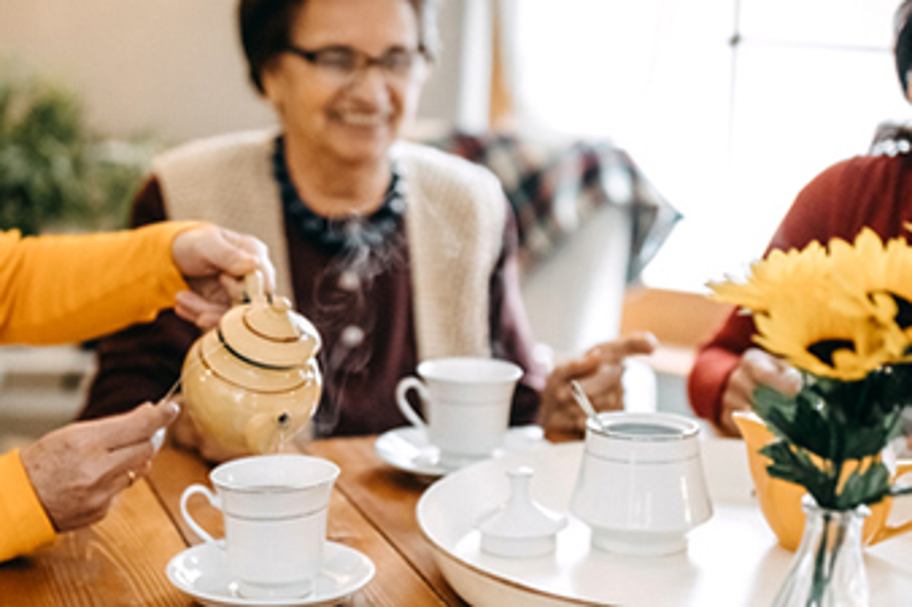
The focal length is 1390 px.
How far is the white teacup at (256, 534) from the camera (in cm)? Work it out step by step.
Edges: (180, 516), (327, 516)
Real span ≈ 12.2 cm
Span in the image = 327 − 180 = 147 px
Depth = focal length × real span ÷ span in the image = 1390 × 12.2 ÷ 147 = 115.4 cm
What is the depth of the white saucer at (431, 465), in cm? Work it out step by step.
Edges: (374, 446), (545, 444)
Real span ≈ 19.7 cm
Span in the image = √((545 − 374)² + (446 − 444)²) = 171 px
Depth = focal length × real span ÷ span in the image = 1390 × 19.7 ÷ 171 = 160.1 cm
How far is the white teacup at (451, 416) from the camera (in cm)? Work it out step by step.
Edges: (395, 391), (515, 391)
Real span ≈ 13.3 cm
Span in the image = 515 − 395 = 120 px
Depth = focal length × real span ÷ span in the image = 1390 × 13.3 ÷ 120 = 154.1 cm
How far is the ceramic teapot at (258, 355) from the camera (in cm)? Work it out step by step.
Edges: (253, 272), (253, 455)
Real span ≈ 16.6 cm
Span in the image = 455 − 272 = 183 px
Depth = focal length × real span ÷ span in the image = 1390 × 16.6 ÷ 183 = 126.1 cm
